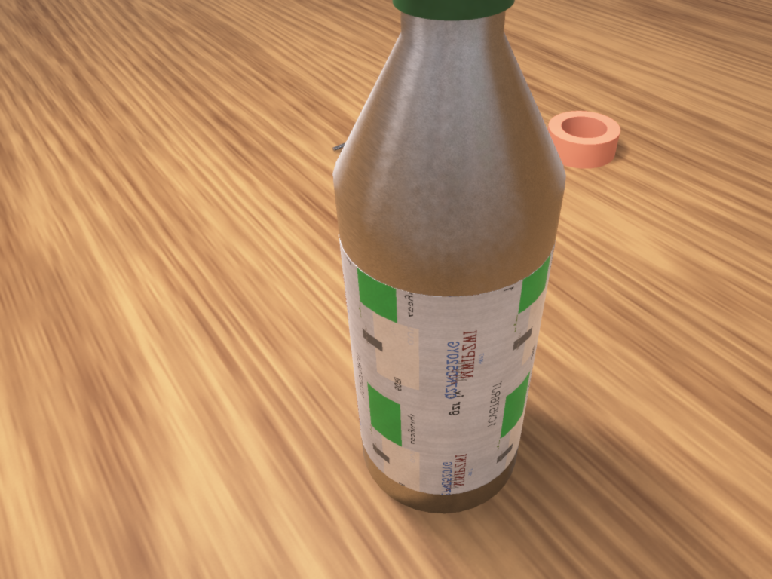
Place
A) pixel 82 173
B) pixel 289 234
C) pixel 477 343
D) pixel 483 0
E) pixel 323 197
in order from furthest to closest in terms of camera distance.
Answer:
pixel 82 173, pixel 323 197, pixel 289 234, pixel 477 343, pixel 483 0

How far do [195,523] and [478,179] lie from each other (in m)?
0.187

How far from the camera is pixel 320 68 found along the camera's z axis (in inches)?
23.25

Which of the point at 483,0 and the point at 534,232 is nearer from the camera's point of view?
the point at 483,0

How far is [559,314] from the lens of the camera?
0.338 metres

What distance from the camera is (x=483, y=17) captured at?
0.147 meters

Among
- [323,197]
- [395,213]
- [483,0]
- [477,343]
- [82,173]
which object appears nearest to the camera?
[483,0]

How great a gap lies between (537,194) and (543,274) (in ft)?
0.103

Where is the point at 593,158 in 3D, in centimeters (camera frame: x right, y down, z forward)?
(14.5, -9.1, 43.9)

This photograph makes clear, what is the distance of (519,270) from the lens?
17.6 centimetres

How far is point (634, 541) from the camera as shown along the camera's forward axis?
245 millimetres

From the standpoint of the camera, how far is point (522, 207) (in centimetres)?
16.5

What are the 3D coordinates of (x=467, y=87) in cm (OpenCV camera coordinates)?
(2.0, -4.9, 15.3)

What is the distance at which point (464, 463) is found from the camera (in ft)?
0.764

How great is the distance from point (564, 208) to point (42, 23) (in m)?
0.636

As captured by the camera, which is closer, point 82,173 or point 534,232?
point 534,232

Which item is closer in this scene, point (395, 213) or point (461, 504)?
point (395, 213)

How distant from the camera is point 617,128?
0.447 m

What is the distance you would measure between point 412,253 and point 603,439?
16.2 cm

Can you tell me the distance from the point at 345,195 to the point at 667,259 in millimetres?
261

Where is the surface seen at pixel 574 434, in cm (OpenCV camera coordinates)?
(8.4, 6.5, 28.2)

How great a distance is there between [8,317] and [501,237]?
12.12 inches

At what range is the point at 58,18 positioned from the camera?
0.722 meters
